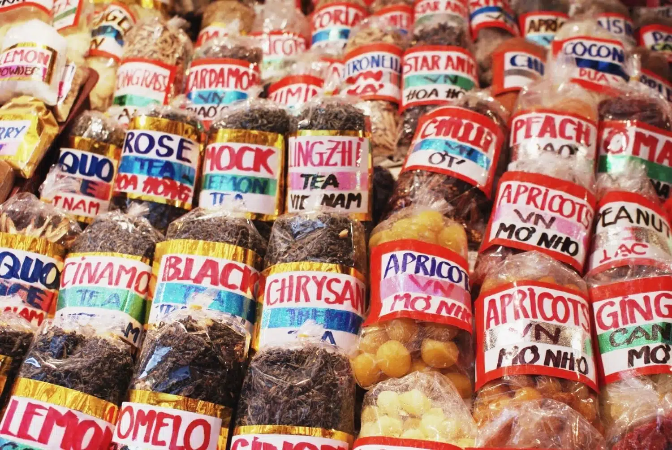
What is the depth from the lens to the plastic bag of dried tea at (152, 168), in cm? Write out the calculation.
Edges: (183, 108), (161, 231)
True size parallel to the image plane: about 11.5 cm
Apparent size = sqrt((183 - 161)^2 + (231 - 108)^2) = 125 px
Focal length: about 780 px
Depth = focal length * true size / apparent size = 780 * 11.5 / 125 = 71.8 cm
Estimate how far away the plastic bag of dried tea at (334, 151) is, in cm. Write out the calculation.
Edges: (330, 96), (330, 210)
True size parallel to the image plane: about 10.0 cm
Apparent size = 210 - 96 = 114 px
Depth = focal length * true size / apparent size = 780 * 10.0 / 114 = 68.4 cm
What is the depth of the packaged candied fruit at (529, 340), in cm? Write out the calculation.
Edges: (510, 256), (598, 427)
True size parallel to the image plane: about 13.8 cm
Apparent size = sqrt((598 - 510)^2 + (427 - 256)^2) = 192 px
Depth = focal length * true size / apparent size = 780 * 13.8 / 192 = 56.1 cm
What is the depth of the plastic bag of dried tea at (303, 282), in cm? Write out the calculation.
Edges: (310, 212), (310, 339)
True size parallel to the image plane: about 9.9 cm
Apparent size = 339 - 212 = 127 px
Depth = focal length * true size / apparent size = 780 * 9.9 / 127 = 60.8 cm
